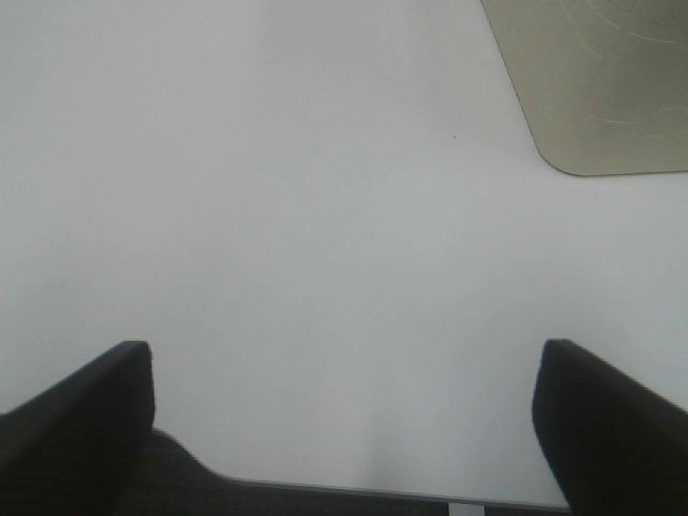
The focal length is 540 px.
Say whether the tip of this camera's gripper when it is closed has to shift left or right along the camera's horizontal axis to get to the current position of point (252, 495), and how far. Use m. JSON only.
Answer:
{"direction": "left", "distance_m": 0.050}

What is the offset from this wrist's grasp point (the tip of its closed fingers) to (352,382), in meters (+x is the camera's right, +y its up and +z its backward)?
(0.005, -0.056, -0.208)

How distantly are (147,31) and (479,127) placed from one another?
316 mm

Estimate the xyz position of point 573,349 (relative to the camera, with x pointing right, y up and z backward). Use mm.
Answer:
(47, -23, -111)

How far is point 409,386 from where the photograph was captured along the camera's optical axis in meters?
0.327

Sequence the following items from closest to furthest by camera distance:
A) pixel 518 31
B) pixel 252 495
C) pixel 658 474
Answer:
pixel 658 474 → pixel 252 495 → pixel 518 31

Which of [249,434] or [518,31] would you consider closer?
[249,434]

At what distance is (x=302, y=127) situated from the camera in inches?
17.36

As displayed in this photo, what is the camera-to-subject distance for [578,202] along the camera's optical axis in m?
0.401

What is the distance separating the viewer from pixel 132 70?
47.6 cm

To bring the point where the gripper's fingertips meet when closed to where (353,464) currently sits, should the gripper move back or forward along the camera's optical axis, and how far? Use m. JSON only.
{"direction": "forward", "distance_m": 0.183}

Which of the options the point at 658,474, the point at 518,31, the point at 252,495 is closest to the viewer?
the point at 658,474

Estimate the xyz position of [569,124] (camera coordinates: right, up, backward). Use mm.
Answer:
(158, 81, -382)

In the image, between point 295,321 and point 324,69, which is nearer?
point 295,321

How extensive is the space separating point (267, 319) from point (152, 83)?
249 millimetres

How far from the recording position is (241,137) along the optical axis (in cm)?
43.5

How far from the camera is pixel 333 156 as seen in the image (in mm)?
424

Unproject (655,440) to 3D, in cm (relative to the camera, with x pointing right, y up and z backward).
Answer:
(4.6, -3.0, -8.0)

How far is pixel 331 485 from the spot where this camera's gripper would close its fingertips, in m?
0.206

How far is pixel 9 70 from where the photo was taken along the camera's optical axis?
0.474 meters

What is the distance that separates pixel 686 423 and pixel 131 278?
0.342 meters

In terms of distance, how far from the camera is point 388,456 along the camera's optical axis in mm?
306

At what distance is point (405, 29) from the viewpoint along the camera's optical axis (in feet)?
1.663

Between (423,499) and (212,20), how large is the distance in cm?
44.3

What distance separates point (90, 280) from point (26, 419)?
0.306 metres

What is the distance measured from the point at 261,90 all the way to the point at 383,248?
0.613 feet

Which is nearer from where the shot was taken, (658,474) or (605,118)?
(658,474)
